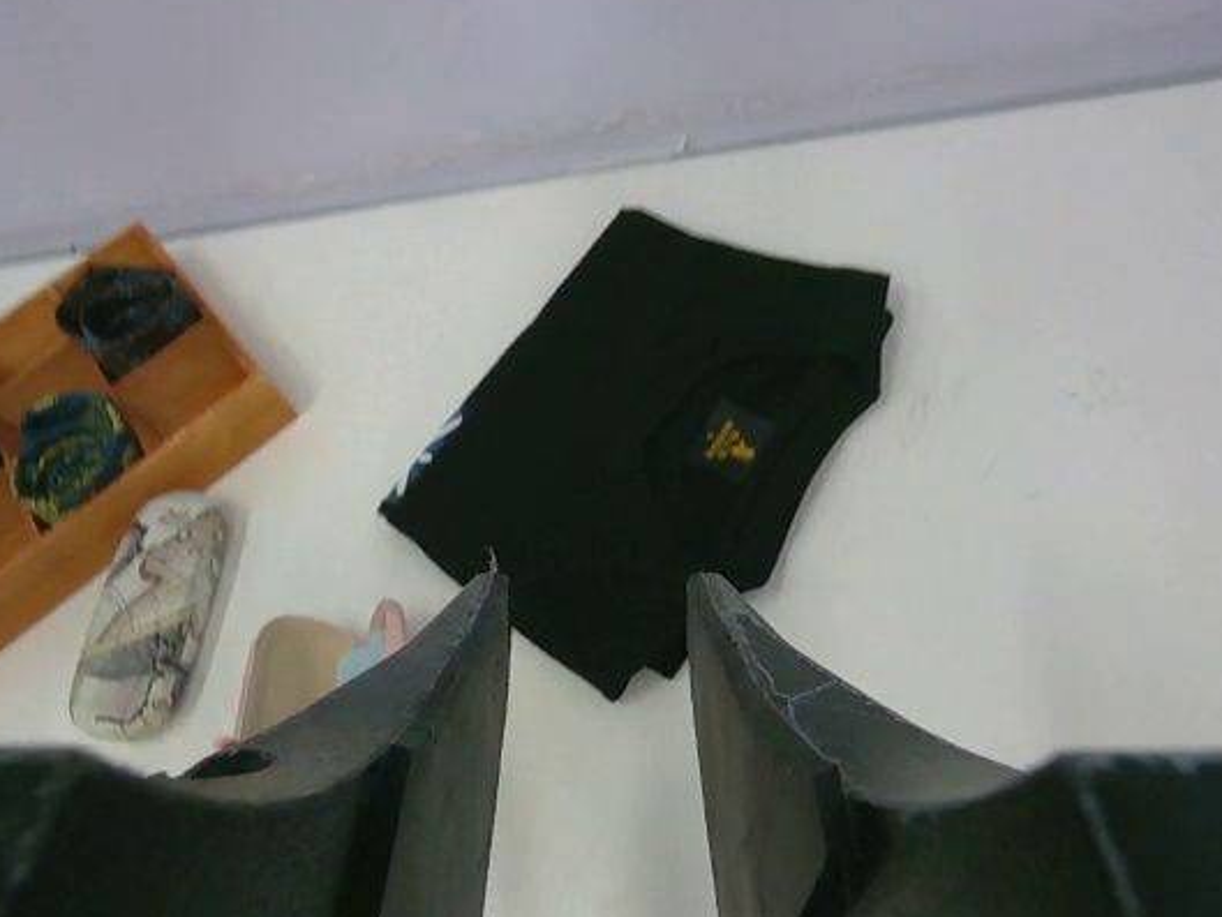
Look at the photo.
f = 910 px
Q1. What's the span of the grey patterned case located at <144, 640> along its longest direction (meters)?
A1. About 0.153 m

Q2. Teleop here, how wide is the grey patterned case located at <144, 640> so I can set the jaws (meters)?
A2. About 0.063 m

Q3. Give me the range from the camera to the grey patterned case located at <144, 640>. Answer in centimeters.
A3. About 51.3 cm

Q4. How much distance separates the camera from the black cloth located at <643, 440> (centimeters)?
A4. About 51.3 cm

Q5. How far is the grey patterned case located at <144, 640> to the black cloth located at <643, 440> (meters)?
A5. About 0.308 m

